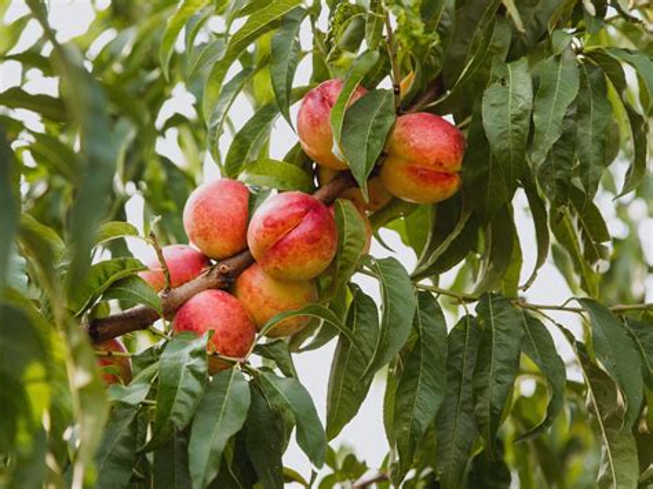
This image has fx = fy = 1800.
Question: Determine the length of the green leaf at (420, 382). In m, please. Digits only.
Answer: 0.12

Question: Is the width of the green leaf at (420, 382) above 0.049 m? Write 1 for yes and 0 for no.
Answer: 0

Question: Looking at the picture, what's the actual width of the peach at (423, 159) (m)? Digits only.
Answer: 0.06

